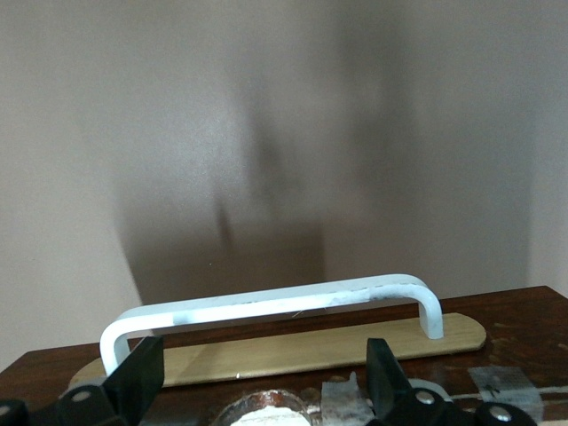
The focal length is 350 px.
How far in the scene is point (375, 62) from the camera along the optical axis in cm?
26.0

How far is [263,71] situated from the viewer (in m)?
0.263

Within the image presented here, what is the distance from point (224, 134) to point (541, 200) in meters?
0.272

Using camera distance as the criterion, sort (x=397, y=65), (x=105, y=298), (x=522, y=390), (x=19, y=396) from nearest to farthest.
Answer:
(x=522, y=390) < (x=19, y=396) < (x=397, y=65) < (x=105, y=298)

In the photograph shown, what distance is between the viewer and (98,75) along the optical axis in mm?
267

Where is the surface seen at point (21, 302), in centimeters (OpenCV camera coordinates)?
(-25.6, 8.2, 32.9)

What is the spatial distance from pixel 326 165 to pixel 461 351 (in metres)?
0.172

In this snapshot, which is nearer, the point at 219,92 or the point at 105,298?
the point at 219,92

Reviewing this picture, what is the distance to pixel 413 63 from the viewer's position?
25.9cm

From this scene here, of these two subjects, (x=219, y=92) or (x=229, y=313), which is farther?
(x=219, y=92)

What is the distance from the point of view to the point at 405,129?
0.898 ft

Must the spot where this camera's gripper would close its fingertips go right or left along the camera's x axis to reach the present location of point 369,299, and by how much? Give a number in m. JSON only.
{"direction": "right", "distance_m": 0.049}

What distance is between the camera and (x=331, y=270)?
31.1 cm

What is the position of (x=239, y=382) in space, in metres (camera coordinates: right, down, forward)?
(-0.022, 0.076, 0.157)

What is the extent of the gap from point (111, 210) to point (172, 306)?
6.63 inches

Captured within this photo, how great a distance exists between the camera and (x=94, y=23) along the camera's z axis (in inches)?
10.06

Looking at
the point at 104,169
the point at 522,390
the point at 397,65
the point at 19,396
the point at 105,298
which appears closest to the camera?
the point at 522,390

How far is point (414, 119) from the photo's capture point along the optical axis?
10.68 inches

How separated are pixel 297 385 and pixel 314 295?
4.0 cm

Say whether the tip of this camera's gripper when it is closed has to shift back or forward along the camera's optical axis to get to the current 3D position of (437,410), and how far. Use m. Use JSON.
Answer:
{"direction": "back", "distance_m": 0.066}

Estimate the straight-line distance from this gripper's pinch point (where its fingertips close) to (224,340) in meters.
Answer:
0.031

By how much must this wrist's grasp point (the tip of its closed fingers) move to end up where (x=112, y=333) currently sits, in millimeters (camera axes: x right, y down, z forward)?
(-75, -5, 3)

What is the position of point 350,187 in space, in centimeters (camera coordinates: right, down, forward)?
(5.3, -2.4, 28.9)

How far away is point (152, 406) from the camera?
0.152 m

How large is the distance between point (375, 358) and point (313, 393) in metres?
0.035

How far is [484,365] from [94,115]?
0.309m

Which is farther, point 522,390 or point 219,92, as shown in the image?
point 219,92
